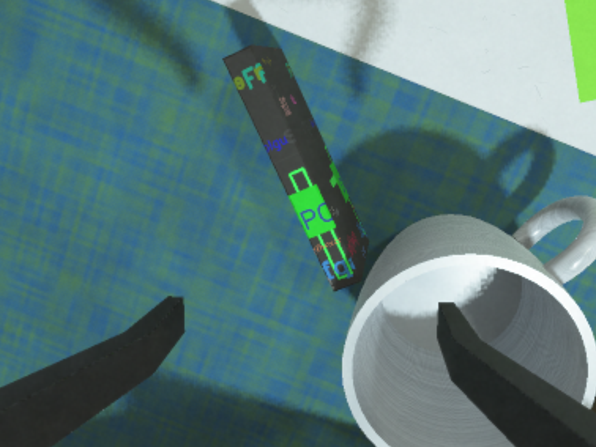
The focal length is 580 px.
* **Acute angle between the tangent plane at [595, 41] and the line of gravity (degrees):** 81
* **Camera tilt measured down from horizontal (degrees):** 71
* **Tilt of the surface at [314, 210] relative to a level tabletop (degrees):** 1
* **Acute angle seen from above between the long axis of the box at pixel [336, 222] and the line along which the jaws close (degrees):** 65
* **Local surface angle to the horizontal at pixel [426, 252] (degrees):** 89
